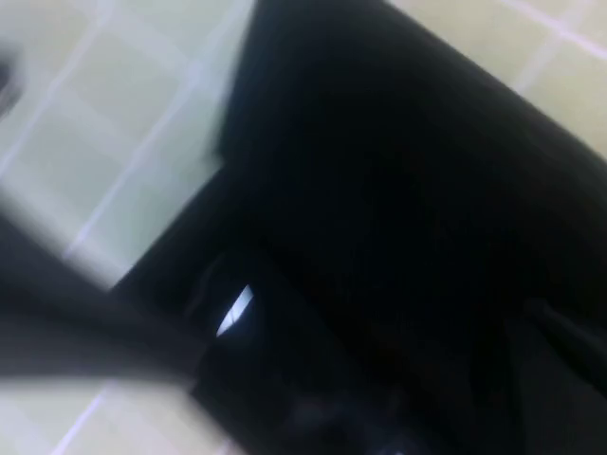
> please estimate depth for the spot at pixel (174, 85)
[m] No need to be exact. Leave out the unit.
0.23
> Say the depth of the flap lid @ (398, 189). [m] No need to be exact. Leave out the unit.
0.19
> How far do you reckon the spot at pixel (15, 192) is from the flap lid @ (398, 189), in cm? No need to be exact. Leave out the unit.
16
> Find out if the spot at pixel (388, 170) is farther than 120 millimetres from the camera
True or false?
True.
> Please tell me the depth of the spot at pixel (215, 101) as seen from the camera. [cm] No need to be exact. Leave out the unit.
22
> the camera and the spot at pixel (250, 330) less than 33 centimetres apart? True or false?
True.
